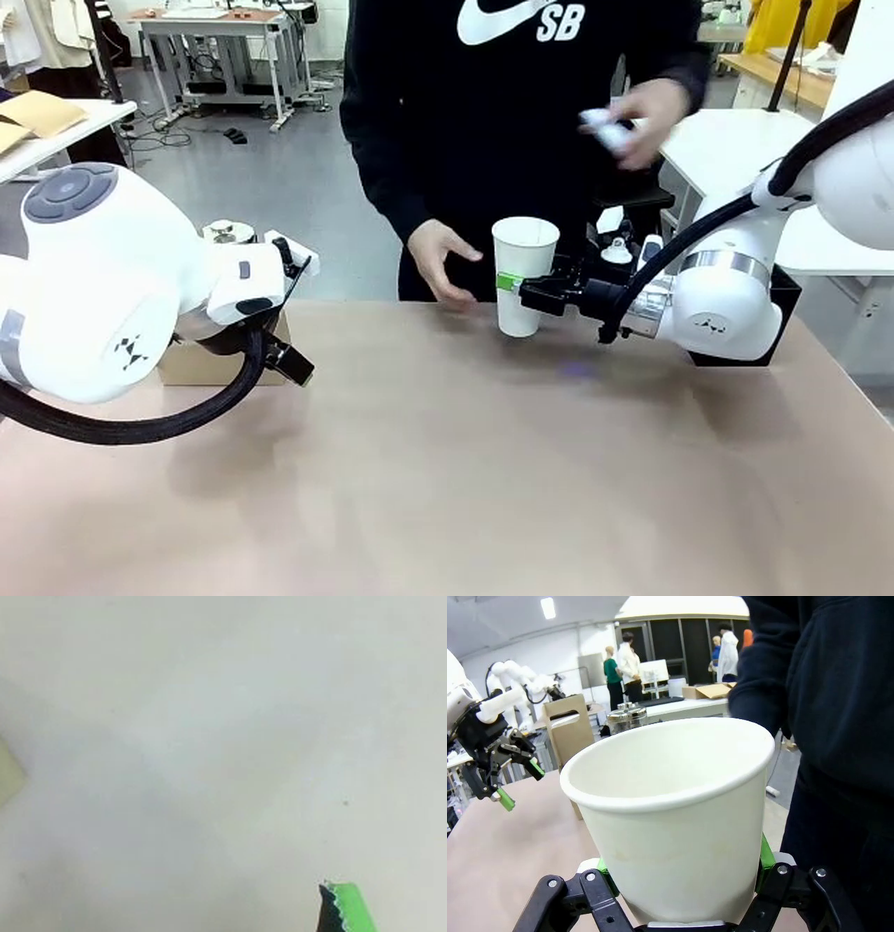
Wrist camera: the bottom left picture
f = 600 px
point (1, 640) depth from viewpoint ... 0.241 m
distance between point (82, 681) and point (16, 636) ... 0.036 m
3D distance between point (436, 711) and point (1, 640) ... 0.185 m
range point (434, 763) to point (98, 620) ... 0.150 m
point (434, 763) distance from lens ... 0.239 m
point (279, 889) depth estimate ... 0.236 m
